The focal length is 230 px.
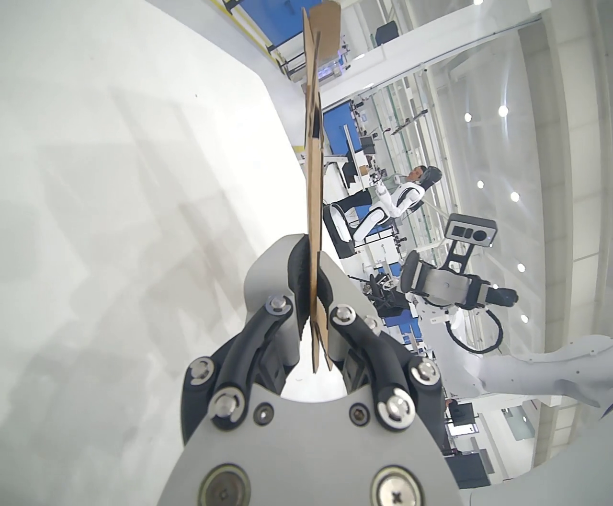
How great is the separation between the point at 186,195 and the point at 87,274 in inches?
4.13

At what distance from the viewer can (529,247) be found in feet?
13.974

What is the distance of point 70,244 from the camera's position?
108 millimetres

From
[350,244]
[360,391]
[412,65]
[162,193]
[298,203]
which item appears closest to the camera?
[360,391]

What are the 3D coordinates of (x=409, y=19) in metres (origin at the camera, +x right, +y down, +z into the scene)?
(1.723, -4.160, 3.768)

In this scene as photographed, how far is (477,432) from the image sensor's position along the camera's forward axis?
15.601 ft

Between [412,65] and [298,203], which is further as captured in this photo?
[412,65]

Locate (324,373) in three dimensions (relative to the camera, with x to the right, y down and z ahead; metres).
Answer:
(0.019, 0.188, 0.351)

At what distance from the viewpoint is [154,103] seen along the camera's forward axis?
0.626 ft

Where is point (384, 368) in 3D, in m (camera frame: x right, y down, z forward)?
(0.022, 0.034, 0.067)

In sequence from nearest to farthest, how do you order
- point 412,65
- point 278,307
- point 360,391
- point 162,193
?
point 360,391
point 278,307
point 162,193
point 412,65

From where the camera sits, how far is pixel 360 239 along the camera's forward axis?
2.824 meters

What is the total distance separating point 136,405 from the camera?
4.49 inches

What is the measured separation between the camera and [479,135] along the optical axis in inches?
170.37

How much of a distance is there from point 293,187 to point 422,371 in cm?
47.3

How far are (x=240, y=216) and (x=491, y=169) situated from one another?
575.1cm

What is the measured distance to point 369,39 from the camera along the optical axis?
13.841ft

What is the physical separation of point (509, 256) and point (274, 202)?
20.053ft

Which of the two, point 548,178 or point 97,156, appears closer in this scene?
point 97,156

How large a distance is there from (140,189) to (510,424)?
7634mm

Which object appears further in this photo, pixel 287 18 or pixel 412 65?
pixel 412 65

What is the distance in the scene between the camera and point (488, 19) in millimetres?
2828

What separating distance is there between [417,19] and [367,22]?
936 mm
